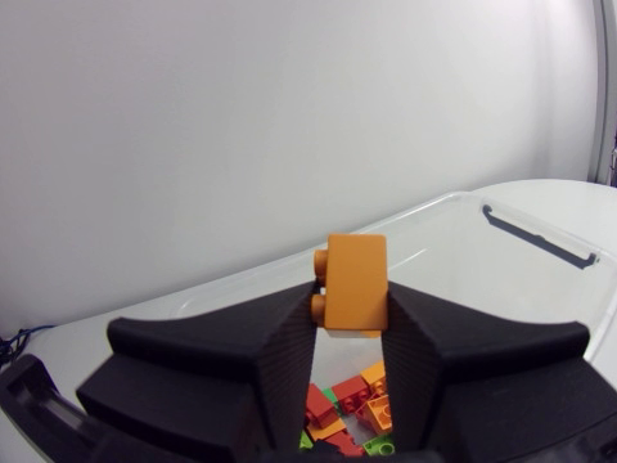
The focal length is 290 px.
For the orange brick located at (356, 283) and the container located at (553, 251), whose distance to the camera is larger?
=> The container is further away.
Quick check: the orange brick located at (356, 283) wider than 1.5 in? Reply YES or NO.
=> NO
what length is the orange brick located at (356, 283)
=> Roughly 1.3 in at its longest.
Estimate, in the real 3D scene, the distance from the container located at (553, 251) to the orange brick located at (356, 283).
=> That's roughly 7.8 in.
